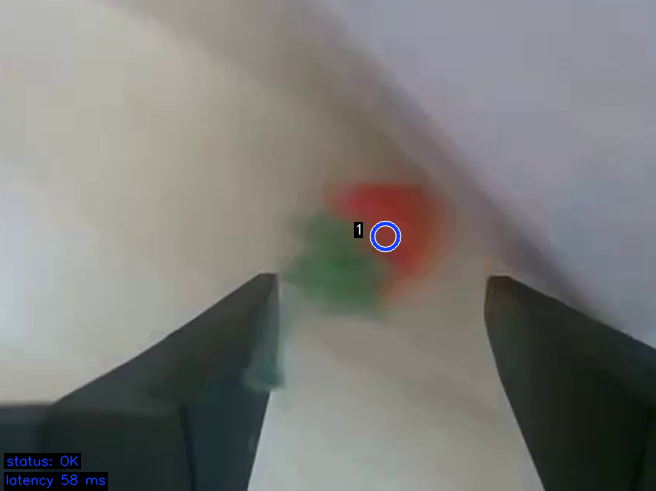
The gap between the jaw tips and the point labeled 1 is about 1.4cm.
